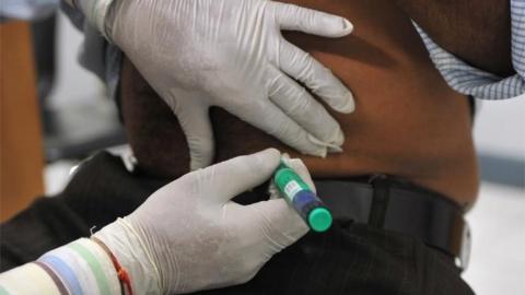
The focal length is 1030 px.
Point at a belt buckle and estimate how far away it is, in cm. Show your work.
Pixel: (465, 248)
Endpoints: (462, 270), (467, 222)
Size in the image = sqrt((467 - 462)**2 + (270 - 222)**2) = 48 px
Real size ~ 4.3 cm
Distance from the camera = focal length * real size / size in the image = 1030 * 4.3 / 48 = 92.3 cm
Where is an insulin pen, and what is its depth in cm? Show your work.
Pixel: (302, 199)
Endpoints: (277, 167), (327, 229)
Size in the image = sqrt((327 - 277)**2 + (229 - 167)**2) = 80 px
Real size ~ 5.4 cm
Distance from the camera = focal length * real size / size in the image = 1030 * 5.4 / 80 = 69.5 cm
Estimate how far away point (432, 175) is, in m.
0.859
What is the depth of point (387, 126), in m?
0.820
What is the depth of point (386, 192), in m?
0.826
